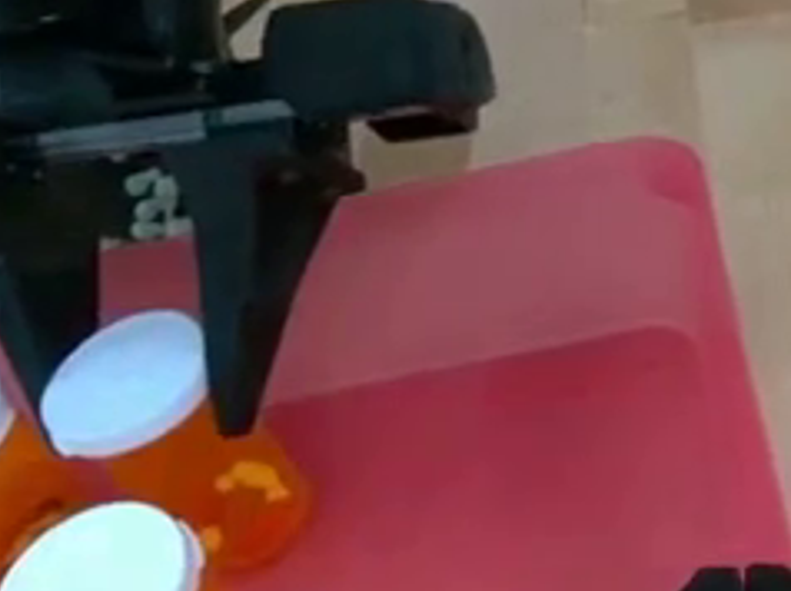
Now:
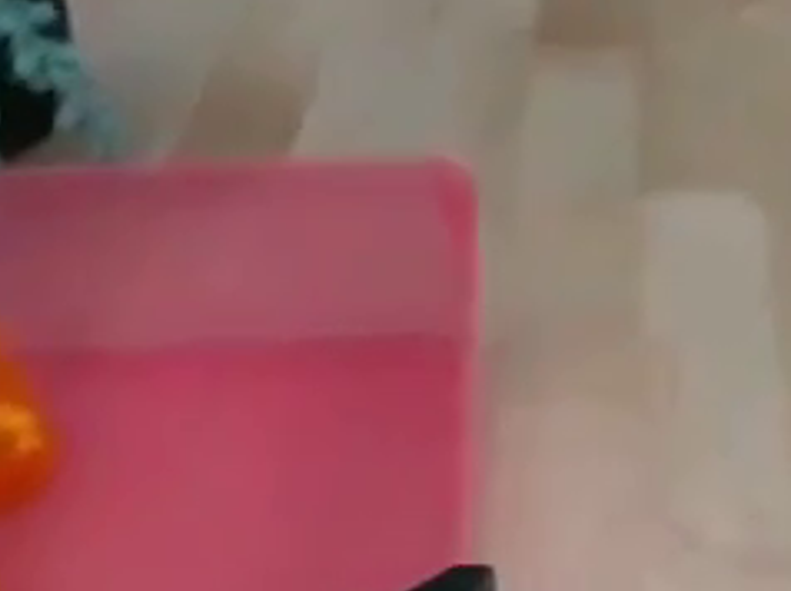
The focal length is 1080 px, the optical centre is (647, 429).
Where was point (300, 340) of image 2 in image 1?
[521, 352]
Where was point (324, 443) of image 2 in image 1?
[568, 452]
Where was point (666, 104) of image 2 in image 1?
out of view
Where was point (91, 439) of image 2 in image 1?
[336, 483]
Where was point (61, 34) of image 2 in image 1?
hidden
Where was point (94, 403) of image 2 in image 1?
[331, 446]
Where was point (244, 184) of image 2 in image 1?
[449, 199]
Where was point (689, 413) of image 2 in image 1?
out of view
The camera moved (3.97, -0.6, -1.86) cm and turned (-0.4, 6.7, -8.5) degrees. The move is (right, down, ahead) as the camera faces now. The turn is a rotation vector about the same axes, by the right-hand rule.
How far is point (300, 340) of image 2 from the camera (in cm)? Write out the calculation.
In image 1: (521, 352)
Lens distortion: small
Corrected for the turn = (521, 352) rotated by (0.4, -6.7, 8.5) degrees = (405, 315)
Parallax in x = 405 − 300 = 105 px
Pixels from centre = 405 − 647 = -242 px
Depth = (focal length × move right − pixels from centre × move ahead) ÷ parallax = (1080 × 3.97 − (-242) × (-1.86)) ÷ 105 = (4287.6 − 450.12) ÷ 105 = 3837.48 ÷ 105 = 36.5 cm
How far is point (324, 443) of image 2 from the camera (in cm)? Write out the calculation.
In image 1: (568, 452)
Lens distortion: small
Corrected for the turn = (568, 452) rotated by (0.4, -6.7, 8.5) degrees = (438, 423)
Parallax in x = 438 − 324 = 114 px
Pixels from centre = 438 − 647 = -209 px
Depth = (focal length × move right − pixels from centre × move ahead) ÷ parallax = (1080 × 3.97 − (-209) × (-1.86)) ÷ 114 = (4287.6 − 388.74) ÷ 114 = 3898.86 ÷ 114 = 34.2 cm
